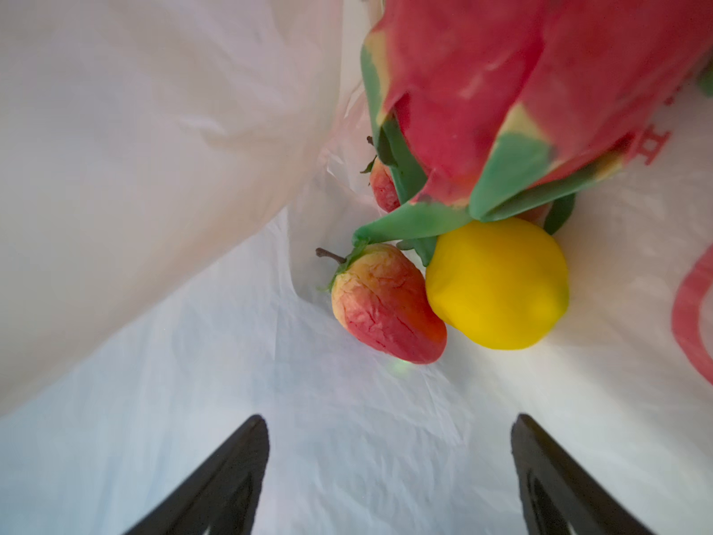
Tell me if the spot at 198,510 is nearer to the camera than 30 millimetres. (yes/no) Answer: No.
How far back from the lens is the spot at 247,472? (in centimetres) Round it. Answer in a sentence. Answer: The distance between the lens and the spot at 247,472 is 9 centimetres.
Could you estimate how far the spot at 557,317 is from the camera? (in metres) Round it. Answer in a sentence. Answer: The camera sees the spot at 557,317 at a depth of 0.12 metres.
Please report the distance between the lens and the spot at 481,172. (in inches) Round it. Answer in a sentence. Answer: The spot at 481,172 is at a depth of 4 inches.
